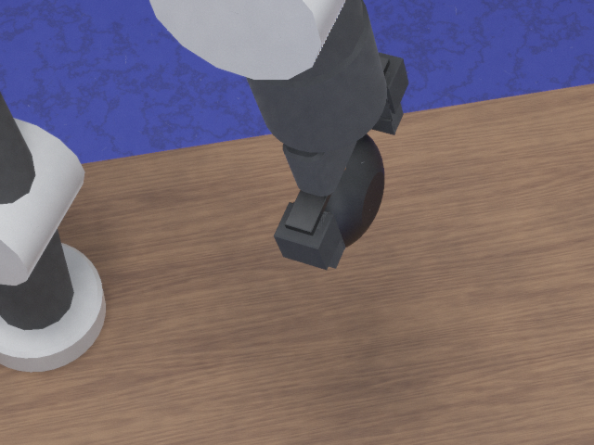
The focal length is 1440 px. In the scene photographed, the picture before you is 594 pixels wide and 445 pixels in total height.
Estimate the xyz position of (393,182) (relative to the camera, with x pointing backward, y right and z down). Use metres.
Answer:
(-1.361, 0.091, -0.038)

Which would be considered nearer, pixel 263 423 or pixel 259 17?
pixel 259 17

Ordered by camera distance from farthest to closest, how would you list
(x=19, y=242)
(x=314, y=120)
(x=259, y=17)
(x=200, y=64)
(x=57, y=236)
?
(x=200, y=64)
(x=57, y=236)
(x=19, y=242)
(x=314, y=120)
(x=259, y=17)

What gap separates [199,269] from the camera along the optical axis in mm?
1309

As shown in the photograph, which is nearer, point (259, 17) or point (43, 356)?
point (259, 17)

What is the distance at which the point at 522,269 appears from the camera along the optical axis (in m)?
1.311

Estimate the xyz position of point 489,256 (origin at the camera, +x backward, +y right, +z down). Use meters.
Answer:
(-1.318, 0.177, 0.031)

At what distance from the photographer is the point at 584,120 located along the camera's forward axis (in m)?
1.401

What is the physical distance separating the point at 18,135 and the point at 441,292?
43.0 cm

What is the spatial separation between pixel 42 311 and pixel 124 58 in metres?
1.418

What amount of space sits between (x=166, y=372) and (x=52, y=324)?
107mm

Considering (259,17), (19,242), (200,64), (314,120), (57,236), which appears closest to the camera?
(259,17)

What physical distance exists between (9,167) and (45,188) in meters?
0.049

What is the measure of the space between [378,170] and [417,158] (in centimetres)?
46.8

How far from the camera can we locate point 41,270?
116.3 cm

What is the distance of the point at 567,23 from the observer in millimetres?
2629

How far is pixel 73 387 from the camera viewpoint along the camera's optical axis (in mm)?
1245

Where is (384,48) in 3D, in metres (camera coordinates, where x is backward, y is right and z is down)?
(-2.596, 0.159, -0.315)

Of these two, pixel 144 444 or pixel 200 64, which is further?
pixel 200 64

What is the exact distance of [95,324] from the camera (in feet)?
4.099

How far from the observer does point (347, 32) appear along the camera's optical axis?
2.390ft

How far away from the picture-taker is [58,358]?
4.062 feet

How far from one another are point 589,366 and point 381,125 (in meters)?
0.440
